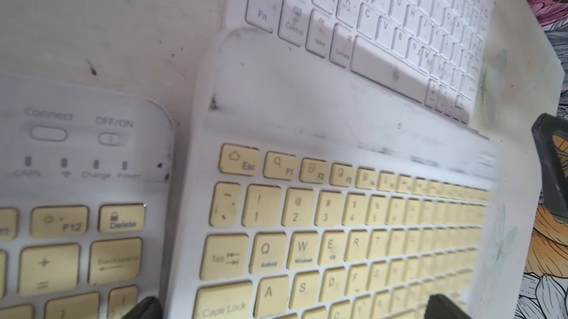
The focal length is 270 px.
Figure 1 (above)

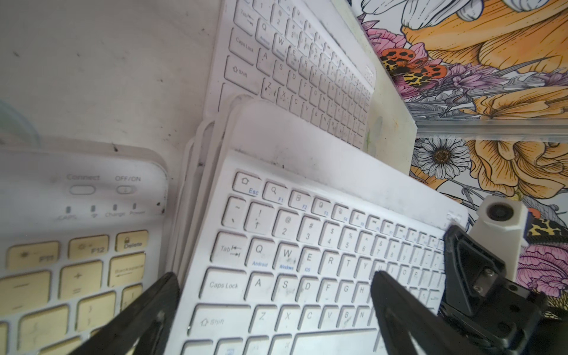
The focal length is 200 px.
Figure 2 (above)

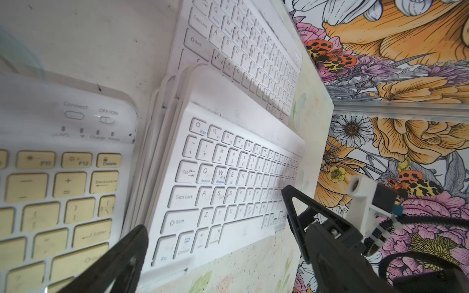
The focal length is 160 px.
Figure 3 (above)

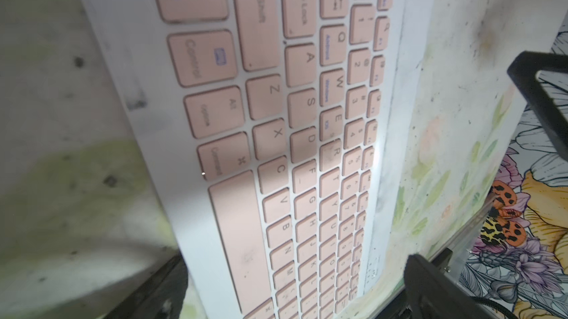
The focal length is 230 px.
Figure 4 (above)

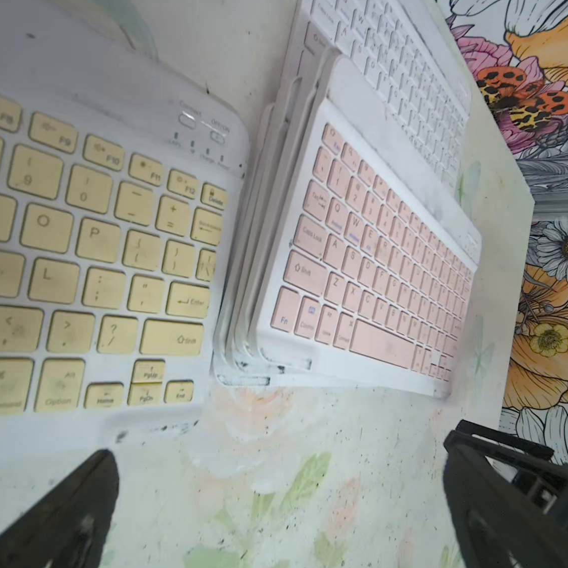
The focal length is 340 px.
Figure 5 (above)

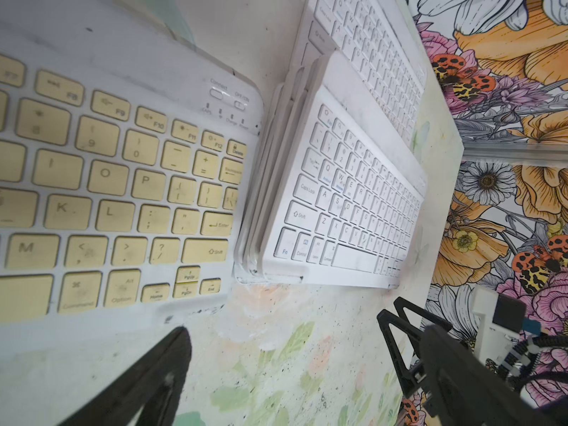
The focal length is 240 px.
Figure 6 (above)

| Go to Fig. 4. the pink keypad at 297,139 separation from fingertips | 2.1 in |
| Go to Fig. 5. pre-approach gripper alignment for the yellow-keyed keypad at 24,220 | Left by 3.5 in, up by 2.0 in |
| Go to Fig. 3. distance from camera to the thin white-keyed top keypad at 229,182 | 6.2 in |
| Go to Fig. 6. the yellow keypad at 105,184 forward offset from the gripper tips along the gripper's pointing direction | 1.8 in |
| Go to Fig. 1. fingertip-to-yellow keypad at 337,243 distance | 1.5 in |
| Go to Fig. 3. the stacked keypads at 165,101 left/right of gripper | Left |
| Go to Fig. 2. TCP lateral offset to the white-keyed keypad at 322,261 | Right by 1.1 in |
